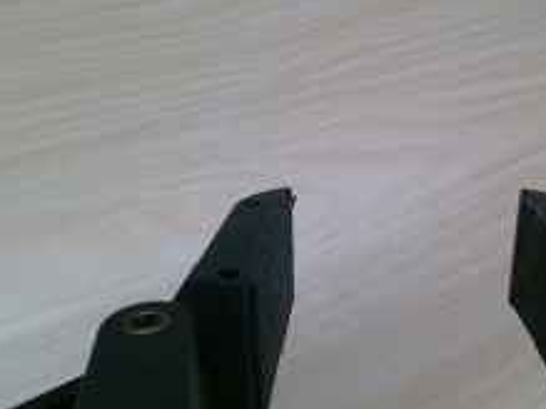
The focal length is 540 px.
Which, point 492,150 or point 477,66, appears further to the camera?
point 477,66

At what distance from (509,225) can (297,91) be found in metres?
0.10

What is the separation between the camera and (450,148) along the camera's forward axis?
0.22 meters

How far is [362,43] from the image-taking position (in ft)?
0.82

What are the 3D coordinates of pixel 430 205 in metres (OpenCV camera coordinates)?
(0.061, 0.000, 0.204)

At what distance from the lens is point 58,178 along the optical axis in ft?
0.66

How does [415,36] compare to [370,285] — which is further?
[415,36]

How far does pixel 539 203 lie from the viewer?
0.10m

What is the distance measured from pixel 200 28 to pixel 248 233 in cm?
17.2

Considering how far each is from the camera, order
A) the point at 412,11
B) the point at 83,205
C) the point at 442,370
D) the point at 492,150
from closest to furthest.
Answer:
1. the point at 442,370
2. the point at 83,205
3. the point at 492,150
4. the point at 412,11

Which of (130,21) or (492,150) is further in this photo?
(130,21)

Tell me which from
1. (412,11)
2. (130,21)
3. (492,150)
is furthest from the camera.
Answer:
(412,11)

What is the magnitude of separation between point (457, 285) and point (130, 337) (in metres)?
0.14

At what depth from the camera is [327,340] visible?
173 mm

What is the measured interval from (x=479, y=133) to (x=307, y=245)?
0.10 metres

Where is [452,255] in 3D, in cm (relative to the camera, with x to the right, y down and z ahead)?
(6.7, 1.9, 19.3)

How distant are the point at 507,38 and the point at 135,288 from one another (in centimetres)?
21.1

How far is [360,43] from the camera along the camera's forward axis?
0.25 m

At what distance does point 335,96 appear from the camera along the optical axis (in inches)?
9.08

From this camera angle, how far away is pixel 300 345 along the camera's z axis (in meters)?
0.17

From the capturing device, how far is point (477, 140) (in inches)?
8.79

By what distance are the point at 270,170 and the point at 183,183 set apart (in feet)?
0.10

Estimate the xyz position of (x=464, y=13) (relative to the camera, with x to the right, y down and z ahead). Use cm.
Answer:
(9.8, -9.7, 26.8)
